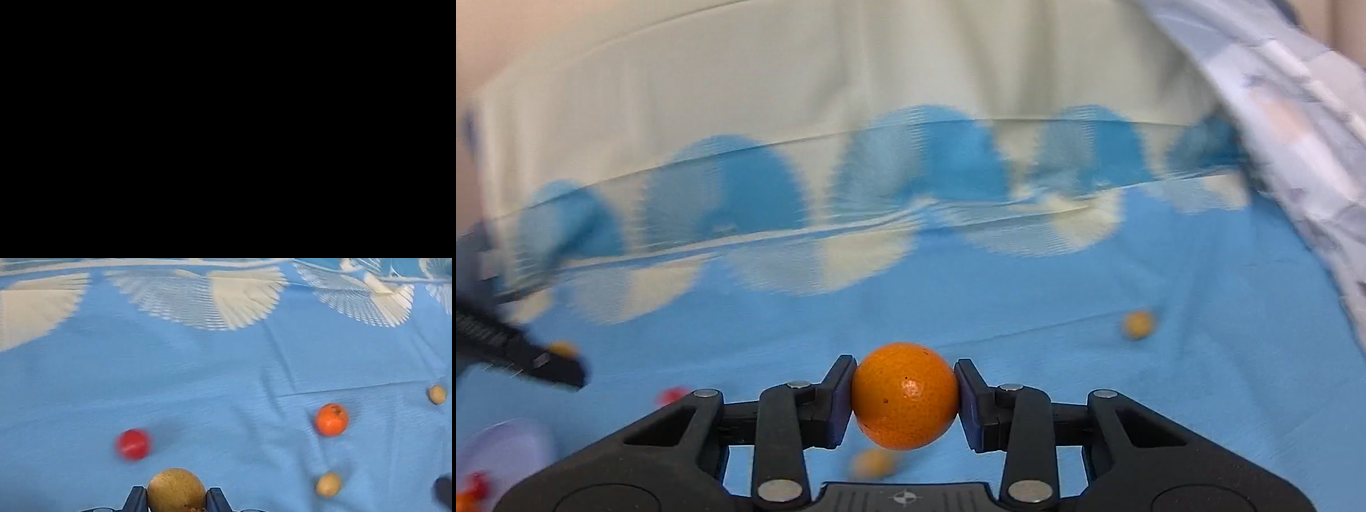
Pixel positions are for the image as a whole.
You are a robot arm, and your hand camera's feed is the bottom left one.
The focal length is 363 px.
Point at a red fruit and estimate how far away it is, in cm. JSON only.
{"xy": [132, 444], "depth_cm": 33.8}
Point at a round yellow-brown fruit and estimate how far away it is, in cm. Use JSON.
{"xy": [176, 495], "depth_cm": 13.4}
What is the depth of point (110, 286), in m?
0.471
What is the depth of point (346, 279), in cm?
55.2
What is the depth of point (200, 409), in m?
0.389
